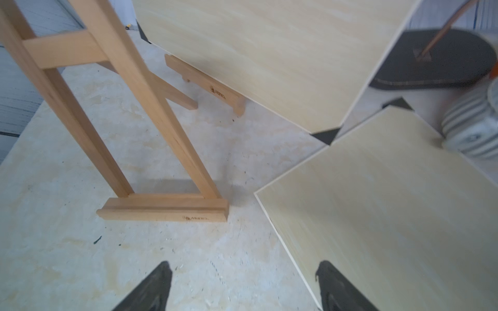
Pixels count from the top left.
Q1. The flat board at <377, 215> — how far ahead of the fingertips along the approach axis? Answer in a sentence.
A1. Looking down the gripper's axis, the fingertips are behind the flat board at <377, 215> by 133 mm.

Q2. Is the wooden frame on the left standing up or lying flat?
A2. The wooden frame is standing upright on its foot.

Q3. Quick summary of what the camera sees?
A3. A wooden stand and pale flat boards with dark corners sit on a light, stained-looking surface, with a striped whitish object and a dark base at the right and two dark gripper tips at the bottom edge.

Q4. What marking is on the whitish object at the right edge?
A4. grey stripes

